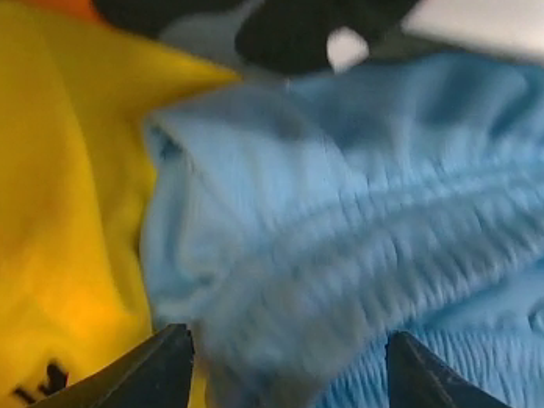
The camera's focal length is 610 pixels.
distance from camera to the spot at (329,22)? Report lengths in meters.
0.10 metres
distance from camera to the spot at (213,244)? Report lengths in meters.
0.16 metres
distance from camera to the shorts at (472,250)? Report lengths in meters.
0.15 metres
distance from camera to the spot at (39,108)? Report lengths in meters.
0.14 metres
